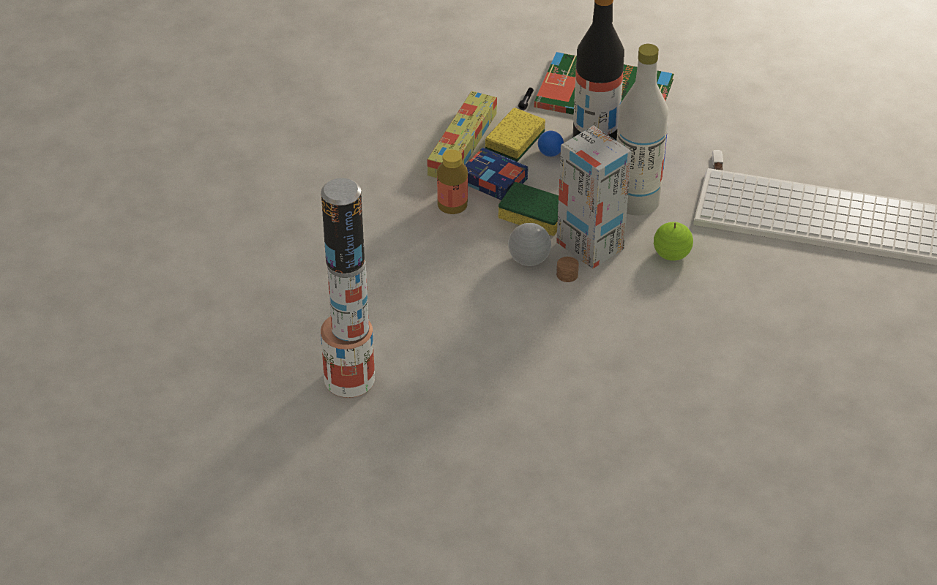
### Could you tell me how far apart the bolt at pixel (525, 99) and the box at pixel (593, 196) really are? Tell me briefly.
Roughly 0.43 m in a straight line.

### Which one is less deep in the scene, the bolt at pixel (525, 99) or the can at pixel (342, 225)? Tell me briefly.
The can is the nearer one.

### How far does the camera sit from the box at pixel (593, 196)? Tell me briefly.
Depth: 2.89 m.

